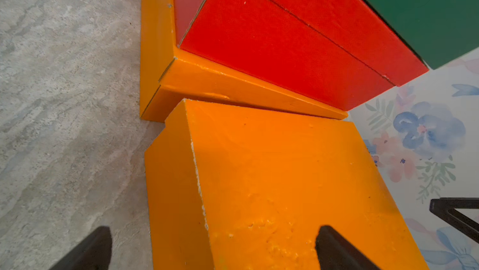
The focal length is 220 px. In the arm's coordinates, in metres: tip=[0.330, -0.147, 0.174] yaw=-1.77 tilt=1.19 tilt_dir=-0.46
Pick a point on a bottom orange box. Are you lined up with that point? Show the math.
Bottom orange box: at (253, 175)
Going straight down, the gripper lands at: (124, 261)
Offset right in the picture ≈ 0.067 m
Offset up in the picture ≈ 0.054 m
Picture right, in the arm's axes = (cos(yaw), sin(yaw)) = (cos(-1.77), sin(-1.77)) = (-0.198, -0.980)
Picture up, in the arm's axes = (-sin(yaw), cos(yaw)) = (0.980, -0.198)
Move = offset right · picture right + offset up · picture up = 0.067 · (-0.198, -0.980) + 0.054 · (0.980, -0.198) = (0.040, -0.076) m
Target = tip + move = (0.330, -0.147) + (0.040, -0.076) = (0.370, -0.223) m
Length of the move = √(0.040² + (-0.076)²) = 0.086 m
Lined up (within 0.02 m)? 0.086 ≥ 0.02, so no
